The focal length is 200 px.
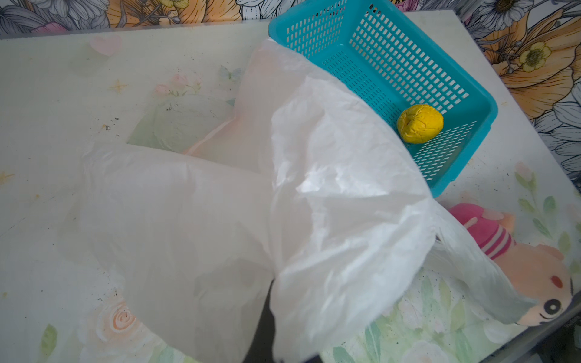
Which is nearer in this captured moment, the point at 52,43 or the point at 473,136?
the point at 473,136

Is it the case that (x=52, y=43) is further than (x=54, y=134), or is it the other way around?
(x=52, y=43)

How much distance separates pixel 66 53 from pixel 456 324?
80.2cm

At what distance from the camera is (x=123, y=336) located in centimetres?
25.9

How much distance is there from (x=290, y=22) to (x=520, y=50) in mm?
689

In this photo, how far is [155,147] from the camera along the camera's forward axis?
0.340m

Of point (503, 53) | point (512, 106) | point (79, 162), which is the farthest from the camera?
point (503, 53)

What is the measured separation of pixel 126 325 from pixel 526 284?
55.2cm

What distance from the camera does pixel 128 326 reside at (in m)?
0.263

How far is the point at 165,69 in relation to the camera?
0.391m

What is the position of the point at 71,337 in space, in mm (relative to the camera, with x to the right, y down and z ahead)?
(-260, 188, 250)

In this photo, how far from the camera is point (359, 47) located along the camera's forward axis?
0.460m

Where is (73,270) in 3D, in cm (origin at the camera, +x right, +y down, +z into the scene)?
(-27.9, 11.9, 27.1)

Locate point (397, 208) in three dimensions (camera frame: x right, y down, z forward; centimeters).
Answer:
(3.7, 1.0, 6.7)

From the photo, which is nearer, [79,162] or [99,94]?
[79,162]

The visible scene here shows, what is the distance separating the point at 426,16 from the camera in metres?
0.589

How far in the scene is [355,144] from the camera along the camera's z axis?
0.263 ft

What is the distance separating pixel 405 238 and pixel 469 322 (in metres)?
0.442

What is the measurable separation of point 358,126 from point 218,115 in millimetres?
340

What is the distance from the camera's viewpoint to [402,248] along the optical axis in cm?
6.2

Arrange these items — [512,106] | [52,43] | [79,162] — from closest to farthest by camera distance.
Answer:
[79,162]
[52,43]
[512,106]

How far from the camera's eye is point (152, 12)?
16.55 inches

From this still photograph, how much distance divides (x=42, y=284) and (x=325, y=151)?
39.9 centimetres
